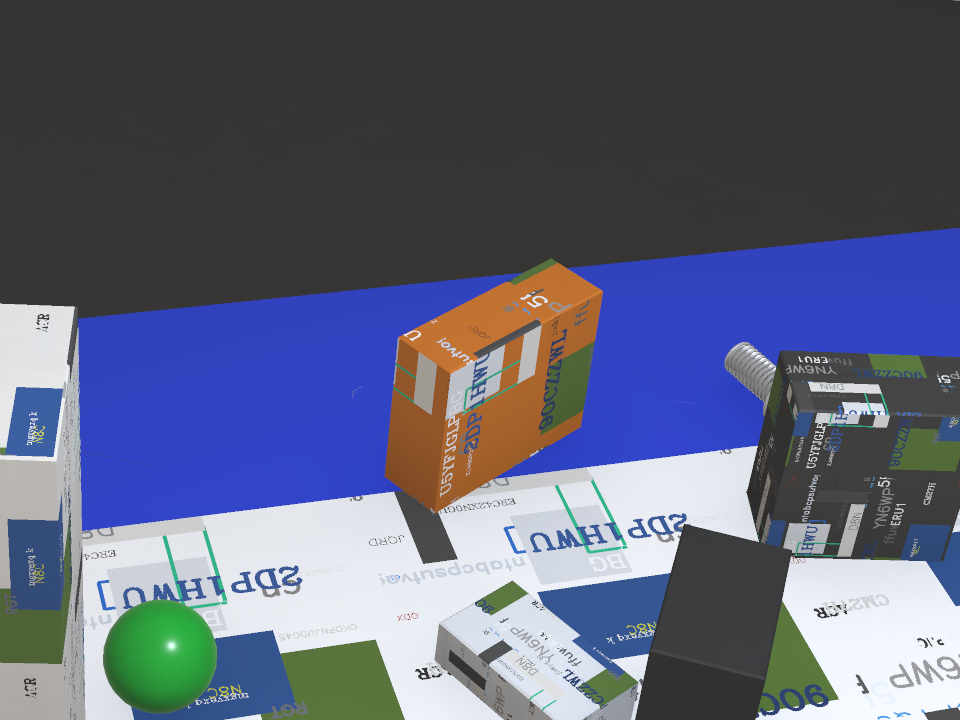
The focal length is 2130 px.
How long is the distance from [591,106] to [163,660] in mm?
2123

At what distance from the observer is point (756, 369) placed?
922mm

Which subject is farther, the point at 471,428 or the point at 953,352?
the point at 953,352

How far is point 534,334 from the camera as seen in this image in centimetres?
84.1

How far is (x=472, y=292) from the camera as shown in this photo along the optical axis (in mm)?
980

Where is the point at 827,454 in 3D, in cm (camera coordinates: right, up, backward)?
(13.4, -3.6, -82.1)

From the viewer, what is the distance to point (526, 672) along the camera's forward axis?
2.496 feet

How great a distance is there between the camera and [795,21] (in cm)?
303.9

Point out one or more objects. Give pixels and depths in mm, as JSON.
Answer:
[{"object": "box", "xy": [714, 629], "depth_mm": 717}]

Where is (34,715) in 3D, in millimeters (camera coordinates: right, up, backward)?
(-127, -102, -608)

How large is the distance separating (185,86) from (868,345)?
73.63 inches

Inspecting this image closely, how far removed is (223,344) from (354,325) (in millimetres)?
60

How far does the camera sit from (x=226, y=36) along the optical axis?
284.3 centimetres

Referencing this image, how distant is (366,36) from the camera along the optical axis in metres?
2.880

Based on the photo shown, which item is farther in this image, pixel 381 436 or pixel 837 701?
pixel 381 436

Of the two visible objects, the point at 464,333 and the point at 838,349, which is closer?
the point at 464,333

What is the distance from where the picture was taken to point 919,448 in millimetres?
823

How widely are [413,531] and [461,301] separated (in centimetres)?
16.1
